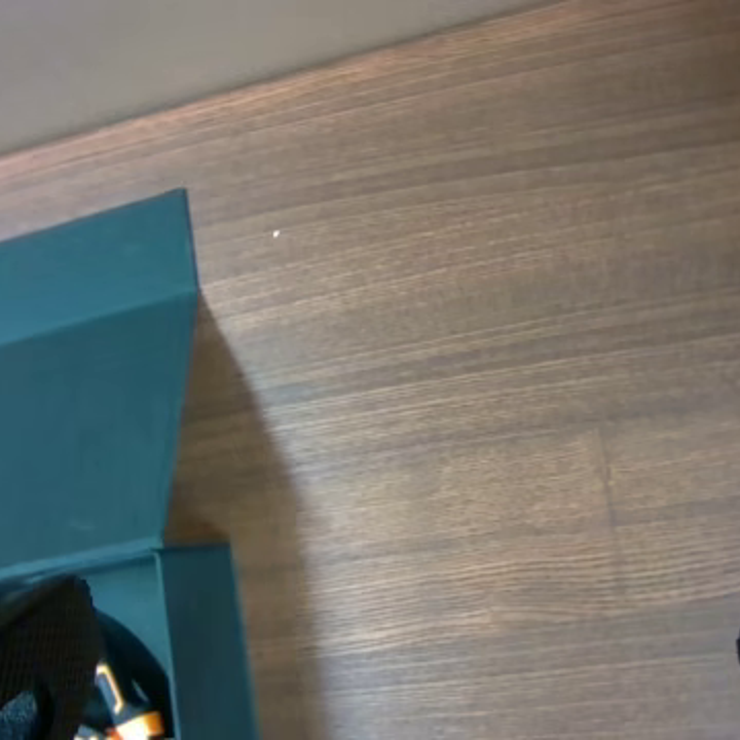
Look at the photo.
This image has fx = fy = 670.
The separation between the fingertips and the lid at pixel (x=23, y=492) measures 14 in.
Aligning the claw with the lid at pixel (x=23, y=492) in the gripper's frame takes 9 in to the left and 6 in down.
